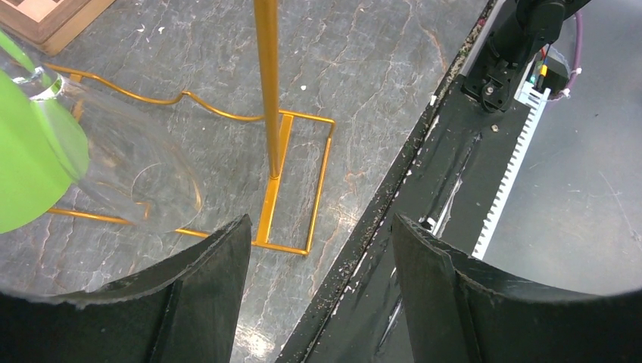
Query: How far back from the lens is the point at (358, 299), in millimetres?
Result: The depth of the point at (358, 299) is 364 mm.
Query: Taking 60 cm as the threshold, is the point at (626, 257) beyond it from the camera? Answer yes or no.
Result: no
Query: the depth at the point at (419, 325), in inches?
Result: From the lens, the point at (419, 325) is about 4.3 in away.
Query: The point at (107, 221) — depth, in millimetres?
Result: From the lens, the point at (107, 221) is about 354 mm away.
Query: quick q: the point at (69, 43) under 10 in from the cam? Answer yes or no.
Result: no
